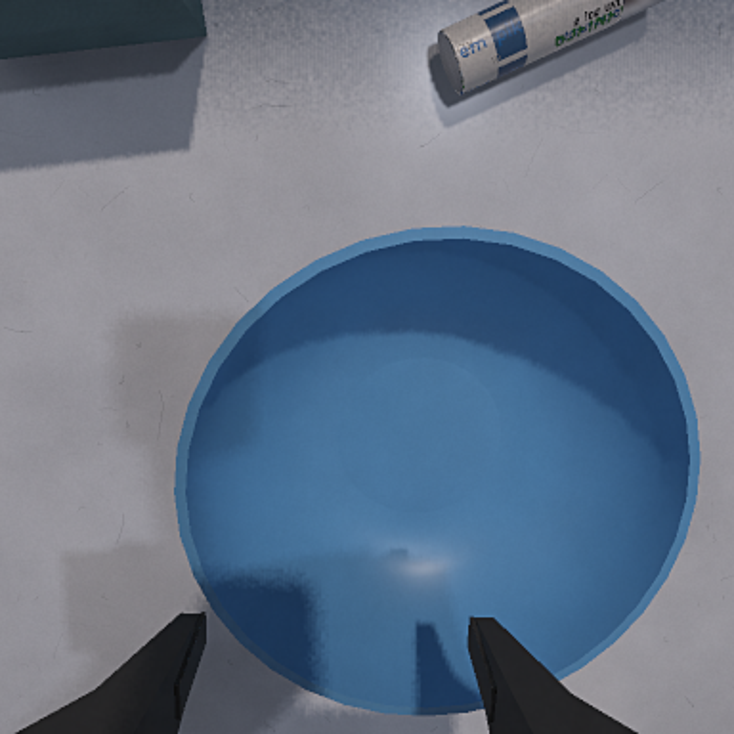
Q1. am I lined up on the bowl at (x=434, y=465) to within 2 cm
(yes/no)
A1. No.

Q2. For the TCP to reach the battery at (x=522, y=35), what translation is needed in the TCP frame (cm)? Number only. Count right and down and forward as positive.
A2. (5.2, -14.7, 5.3)

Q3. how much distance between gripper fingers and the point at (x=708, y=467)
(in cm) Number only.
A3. 15.5

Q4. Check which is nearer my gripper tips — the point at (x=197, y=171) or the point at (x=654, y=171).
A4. point at (x=197, y=171)

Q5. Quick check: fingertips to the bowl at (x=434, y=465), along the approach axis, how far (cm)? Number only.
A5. 6.8

